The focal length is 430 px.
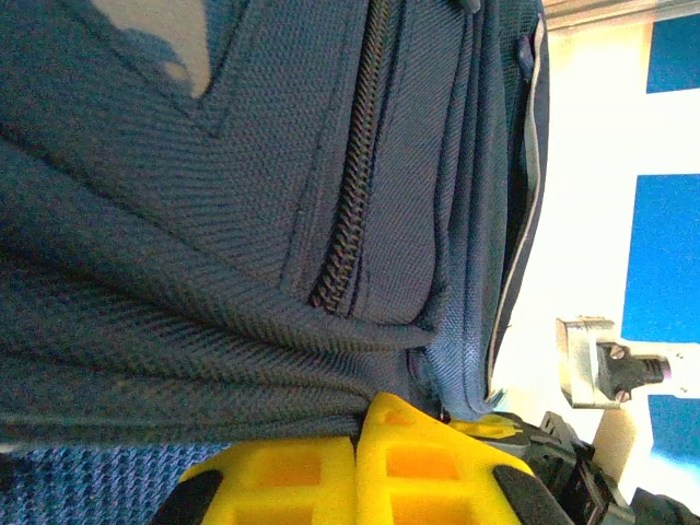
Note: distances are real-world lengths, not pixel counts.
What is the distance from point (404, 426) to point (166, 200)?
5.5 cm

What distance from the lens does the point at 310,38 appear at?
0.276 feet

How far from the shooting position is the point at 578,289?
0.63m

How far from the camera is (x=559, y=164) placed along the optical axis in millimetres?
647

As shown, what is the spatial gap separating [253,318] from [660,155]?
687mm

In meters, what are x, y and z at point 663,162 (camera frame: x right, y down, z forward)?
(0.422, -0.134, 0.574)

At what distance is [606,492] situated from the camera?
184 mm

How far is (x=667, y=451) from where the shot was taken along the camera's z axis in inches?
22.36

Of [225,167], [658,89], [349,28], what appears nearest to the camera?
[225,167]

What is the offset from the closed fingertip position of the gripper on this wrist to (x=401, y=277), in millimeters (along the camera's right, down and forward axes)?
(12, -31, 19)

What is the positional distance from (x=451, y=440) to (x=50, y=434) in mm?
57

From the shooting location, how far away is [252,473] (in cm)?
6.3

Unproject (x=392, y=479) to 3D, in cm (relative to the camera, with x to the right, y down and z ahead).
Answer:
(0.6, 3.1, 6.1)

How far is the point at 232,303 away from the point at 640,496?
22.9 centimetres

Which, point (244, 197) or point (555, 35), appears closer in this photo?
point (244, 197)

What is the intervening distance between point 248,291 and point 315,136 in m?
0.04

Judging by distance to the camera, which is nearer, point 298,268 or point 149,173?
point 149,173

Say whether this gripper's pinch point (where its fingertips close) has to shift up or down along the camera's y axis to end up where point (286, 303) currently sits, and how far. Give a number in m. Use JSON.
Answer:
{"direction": "up", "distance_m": 0.028}

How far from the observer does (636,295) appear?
59.1 centimetres

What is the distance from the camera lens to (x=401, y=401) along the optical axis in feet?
0.29

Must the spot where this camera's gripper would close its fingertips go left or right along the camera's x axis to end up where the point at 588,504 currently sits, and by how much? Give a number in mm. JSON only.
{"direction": "right", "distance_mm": 99}

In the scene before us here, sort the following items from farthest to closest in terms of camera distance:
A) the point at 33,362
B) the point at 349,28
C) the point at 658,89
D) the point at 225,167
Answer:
the point at 658,89 → the point at 349,28 → the point at 225,167 → the point at 33,362

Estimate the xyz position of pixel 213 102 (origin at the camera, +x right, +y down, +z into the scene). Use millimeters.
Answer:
(-22, -26, 70)

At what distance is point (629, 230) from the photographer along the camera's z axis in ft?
1.96

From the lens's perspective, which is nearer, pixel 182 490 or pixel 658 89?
pixel 182 490

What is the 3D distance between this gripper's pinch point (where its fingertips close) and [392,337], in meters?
0.02

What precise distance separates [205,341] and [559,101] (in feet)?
2.37
